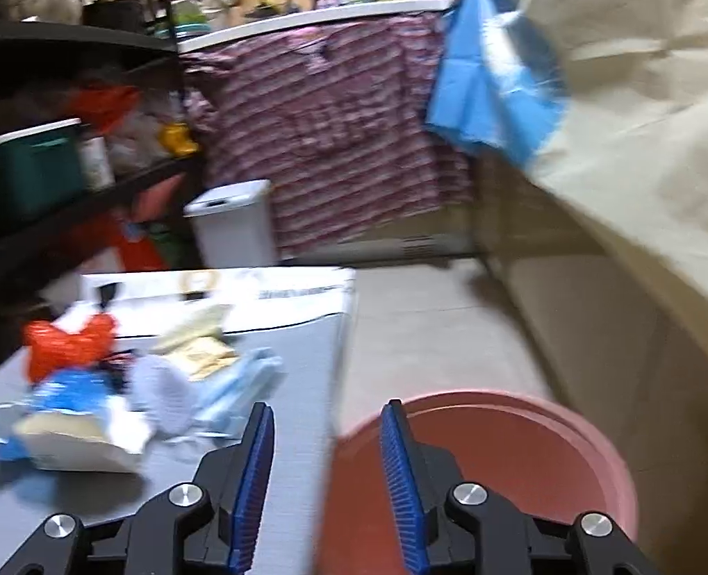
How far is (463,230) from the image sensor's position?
4.409 feet

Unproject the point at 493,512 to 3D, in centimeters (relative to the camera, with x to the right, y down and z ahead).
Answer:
(2.7, 4.2, 7.0)

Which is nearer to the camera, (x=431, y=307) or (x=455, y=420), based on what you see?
(x=455, y=420)

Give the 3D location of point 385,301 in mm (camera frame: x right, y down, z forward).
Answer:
(88, 39, 1178)

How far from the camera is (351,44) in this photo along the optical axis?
1082 mm

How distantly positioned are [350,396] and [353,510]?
19.31 inches

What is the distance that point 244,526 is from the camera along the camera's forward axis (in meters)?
0.07

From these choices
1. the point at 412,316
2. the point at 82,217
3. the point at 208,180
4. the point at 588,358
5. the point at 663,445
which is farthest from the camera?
the point at 208,180

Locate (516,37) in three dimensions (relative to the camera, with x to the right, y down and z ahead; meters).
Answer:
(0.232, -0.352, 0.494)

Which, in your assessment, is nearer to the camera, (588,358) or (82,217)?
(588,358)

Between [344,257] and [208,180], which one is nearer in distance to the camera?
[208,180]

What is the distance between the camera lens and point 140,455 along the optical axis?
28.9cm

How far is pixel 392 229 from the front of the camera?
1.36 meters

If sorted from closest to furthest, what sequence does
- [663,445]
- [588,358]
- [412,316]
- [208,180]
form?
[663,445] < [588,358] < [412,316] < [208,180]

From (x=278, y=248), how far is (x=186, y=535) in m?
1.30

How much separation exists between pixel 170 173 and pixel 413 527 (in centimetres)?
115.2

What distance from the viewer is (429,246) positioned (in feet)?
4.54

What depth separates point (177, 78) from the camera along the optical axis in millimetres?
1109

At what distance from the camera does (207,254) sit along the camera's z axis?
1132 mm

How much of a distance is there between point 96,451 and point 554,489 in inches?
15.29

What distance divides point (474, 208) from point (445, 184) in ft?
0.39

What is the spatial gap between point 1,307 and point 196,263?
746mm

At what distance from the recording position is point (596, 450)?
29.4cm
